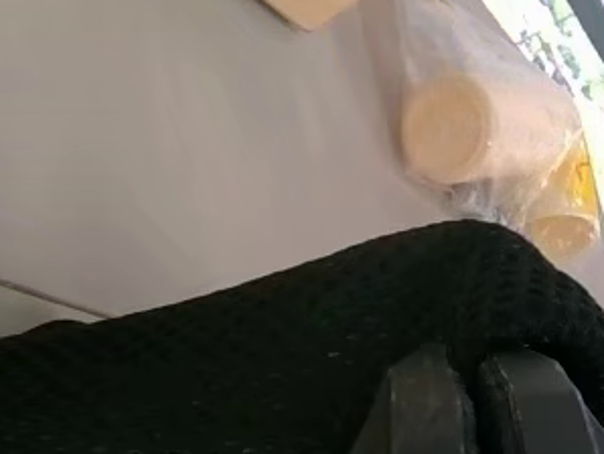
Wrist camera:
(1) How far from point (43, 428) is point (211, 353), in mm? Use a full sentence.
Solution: Taking depth into account, point (211, 353) and point (43, 428) are 32 mm apart.
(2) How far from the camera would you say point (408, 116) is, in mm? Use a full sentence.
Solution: In camera coordinates, point (408, 116) has a depth of 405 mm.
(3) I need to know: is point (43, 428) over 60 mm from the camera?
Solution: Yes
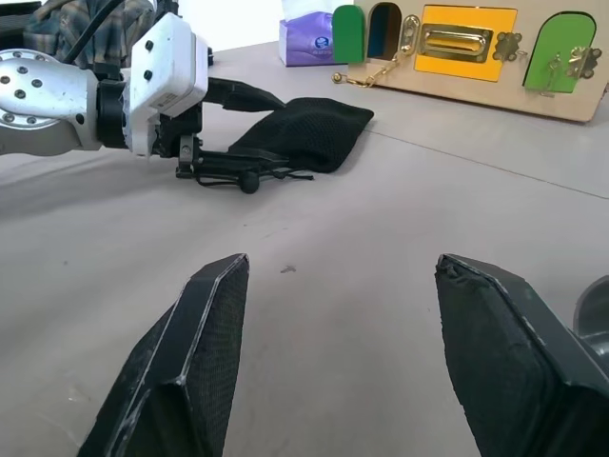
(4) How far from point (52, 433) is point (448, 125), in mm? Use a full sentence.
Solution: Taking depth into account, point (448, 125) and point (52, 433) are 412 mm apart.
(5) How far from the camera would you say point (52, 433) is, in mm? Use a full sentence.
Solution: In camera coordinates, point (52, 433) has a depth of 138 mm.
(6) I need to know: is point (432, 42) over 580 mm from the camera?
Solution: No
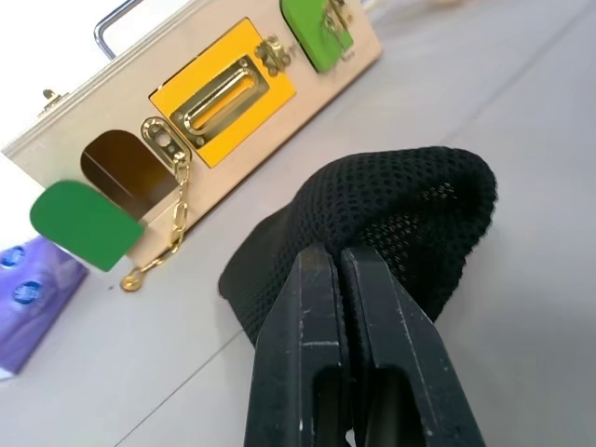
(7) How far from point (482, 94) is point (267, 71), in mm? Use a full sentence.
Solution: Taking depth into account, point (267, 71) and point (482, 94) are 171 mm apart.
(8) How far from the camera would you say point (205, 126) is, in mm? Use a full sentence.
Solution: In camera coordinates, point (205, 126) has a depth of 302 mm.
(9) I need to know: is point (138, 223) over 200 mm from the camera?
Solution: Yes
